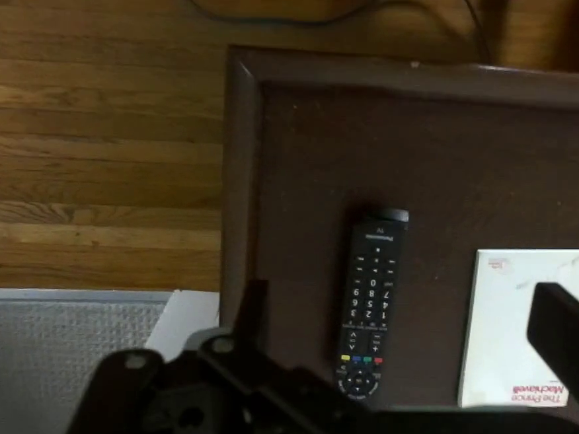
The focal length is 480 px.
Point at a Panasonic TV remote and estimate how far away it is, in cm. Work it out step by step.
Pixel: (370, 290)
Edge pixels: (343, 299), (390, 307)
Size in pixels = √((390 − 343)² + (307 − 299)²) = 48 px
True size ≈ 4.5 cm
Distance = focal length × true size / size in pixels = 480 × 4.5 / 48 = 45.0 cm
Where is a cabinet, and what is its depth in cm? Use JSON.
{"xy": [475, 165], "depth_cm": 46.5}
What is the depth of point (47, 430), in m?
1.321
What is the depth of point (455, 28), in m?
1.036
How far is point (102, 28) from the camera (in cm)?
102.8
